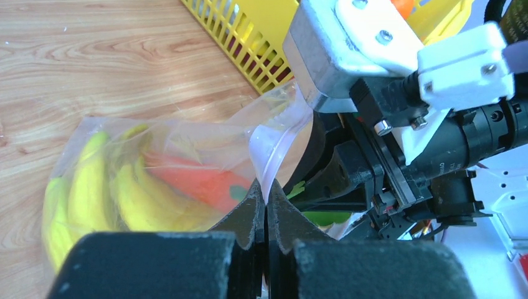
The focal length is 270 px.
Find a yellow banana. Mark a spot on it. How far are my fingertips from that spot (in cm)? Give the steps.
Where the fingertips would meet: pixel (266, 184), depth ≈ 14.9 cm
Yellow banana: pixel (57, 239), depth ≈ 26.6 cm
Forward = object depth − fingertip depth = 26.6 − 14.9 = 11.7 cm
Right of the fingertips ≈ -21.0 cm
Down from the fingertips ≈ 7.0 cm
Total distance = √(forward² + right² + down²) = √(11.7² + (-21.0)² + 7.0²) = 25.0 cm
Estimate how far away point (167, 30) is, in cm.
41.9
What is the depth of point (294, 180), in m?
0.20
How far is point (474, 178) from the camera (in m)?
0.40
